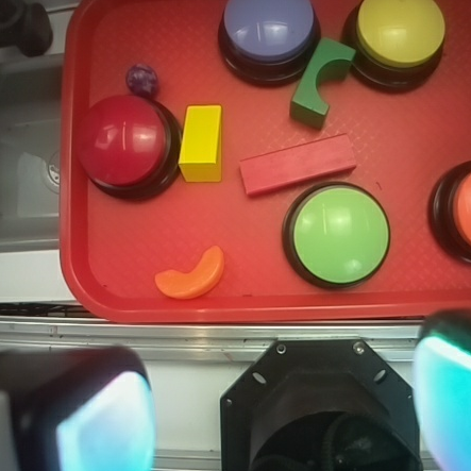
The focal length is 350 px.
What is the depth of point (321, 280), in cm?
27.9
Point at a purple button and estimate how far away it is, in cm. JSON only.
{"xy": [270, 27], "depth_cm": 27.1}
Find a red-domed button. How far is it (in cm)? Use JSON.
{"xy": [124, 144], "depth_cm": 26.7}
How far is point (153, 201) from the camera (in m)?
0.298
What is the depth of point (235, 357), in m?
0.290
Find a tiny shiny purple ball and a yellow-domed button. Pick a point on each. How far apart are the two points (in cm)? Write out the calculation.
Tiny shiny purple ball: at (141, 80), depth ≈ 28.2 cm
Yellow-domed button: at (400, 33), depth ≈ 27.2 cm
Offset in the image plane ≈ 21.3 cm
Depth offset = 28.2 - 27.2 = 1.0 cm
Straight-line distance = √(offset in the image plane² + depth offset²) = √(21.3² + 1.0²) = 21.3 cm
